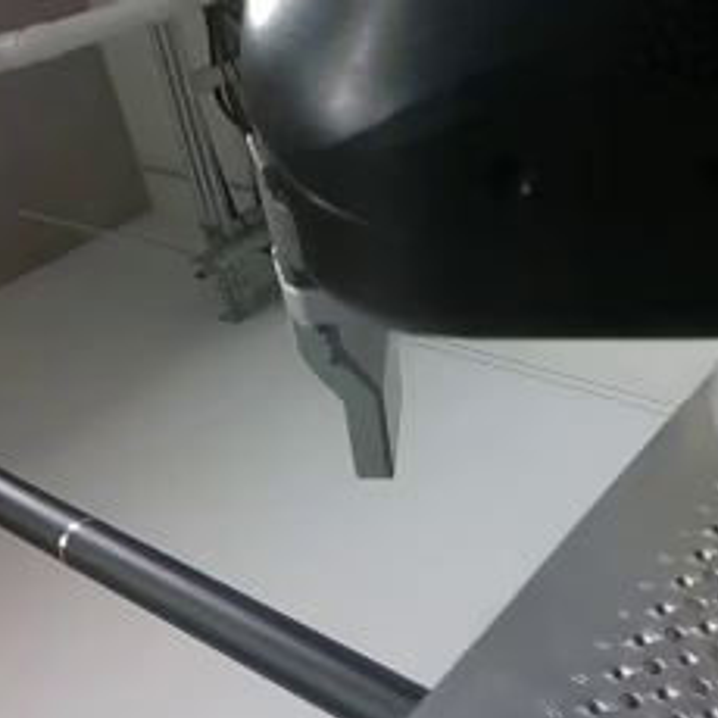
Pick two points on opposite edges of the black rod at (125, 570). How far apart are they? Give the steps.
True span ~ 3.0 cm
Edge pixels: (114, 592), (141, 543)
Span in the image = sqrt((141 - 114)**2 + (592 - 543)**2) = 56 px
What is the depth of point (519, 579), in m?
1.445
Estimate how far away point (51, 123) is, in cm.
251.1
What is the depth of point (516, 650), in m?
0.404
